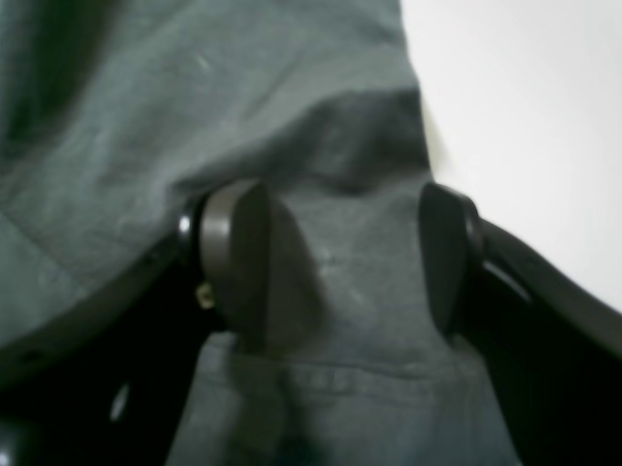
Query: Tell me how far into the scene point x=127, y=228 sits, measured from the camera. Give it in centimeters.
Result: Its depth is about 11.1 centimeters.
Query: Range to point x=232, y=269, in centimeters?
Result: Estimated at 8.4 centimeters.
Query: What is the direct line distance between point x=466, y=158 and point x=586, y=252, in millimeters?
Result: The distance is about 51 millimeters.
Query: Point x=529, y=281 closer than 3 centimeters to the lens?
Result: No
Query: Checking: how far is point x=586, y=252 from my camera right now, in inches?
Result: Roughly 4.4 inches from the viewpoint.
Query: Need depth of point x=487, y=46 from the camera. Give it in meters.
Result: It's roughly 0.117 meters from the lens.
